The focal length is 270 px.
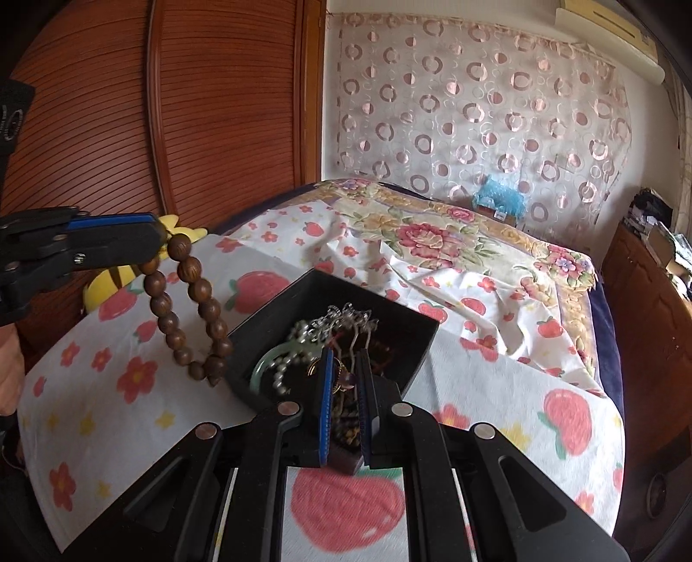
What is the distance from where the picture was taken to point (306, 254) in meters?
0.85

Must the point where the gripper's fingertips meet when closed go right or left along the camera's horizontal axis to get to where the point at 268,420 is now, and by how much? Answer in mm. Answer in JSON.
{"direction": "left", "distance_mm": 24}

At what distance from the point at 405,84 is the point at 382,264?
1.60 metres

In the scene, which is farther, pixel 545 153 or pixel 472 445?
pixel 545 153

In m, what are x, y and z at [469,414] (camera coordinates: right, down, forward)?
(0.108, 0.106, 0.195)

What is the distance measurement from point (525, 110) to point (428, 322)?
1.92 m

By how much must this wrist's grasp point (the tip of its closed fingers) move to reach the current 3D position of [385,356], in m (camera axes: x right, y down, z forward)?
(0.036, 0.022, 0.104)

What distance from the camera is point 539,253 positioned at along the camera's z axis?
0.95m

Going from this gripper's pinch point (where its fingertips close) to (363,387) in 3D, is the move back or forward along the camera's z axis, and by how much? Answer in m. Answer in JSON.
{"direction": "back", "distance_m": 0.036}

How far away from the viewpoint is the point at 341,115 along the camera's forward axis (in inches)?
72.93

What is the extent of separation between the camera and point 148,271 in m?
0.10

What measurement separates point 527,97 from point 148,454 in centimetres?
218.7

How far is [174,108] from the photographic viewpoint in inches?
22.72

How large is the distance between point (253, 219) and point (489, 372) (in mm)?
855

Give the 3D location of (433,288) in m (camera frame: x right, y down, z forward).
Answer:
(0.253, -0.010, 0.736)

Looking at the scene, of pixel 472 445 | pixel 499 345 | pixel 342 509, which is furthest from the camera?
pixel 499 345

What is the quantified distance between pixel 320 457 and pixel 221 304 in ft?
0.88

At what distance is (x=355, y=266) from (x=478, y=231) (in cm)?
65.3

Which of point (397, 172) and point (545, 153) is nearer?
point (545, 153)

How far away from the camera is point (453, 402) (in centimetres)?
20.6

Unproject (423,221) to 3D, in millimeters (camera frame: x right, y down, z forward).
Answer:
(347, -307, 1117)

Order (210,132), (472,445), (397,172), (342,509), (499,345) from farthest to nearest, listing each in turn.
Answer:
(397,172)
(210,132)
(499,345)
(342,509)
(472,445)

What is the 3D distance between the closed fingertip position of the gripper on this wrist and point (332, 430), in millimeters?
85

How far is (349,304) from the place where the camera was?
24.1 centimetres

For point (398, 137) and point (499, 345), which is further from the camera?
point (398, 137)

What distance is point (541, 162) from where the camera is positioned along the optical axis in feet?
4.25

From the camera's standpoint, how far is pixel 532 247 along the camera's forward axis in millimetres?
977
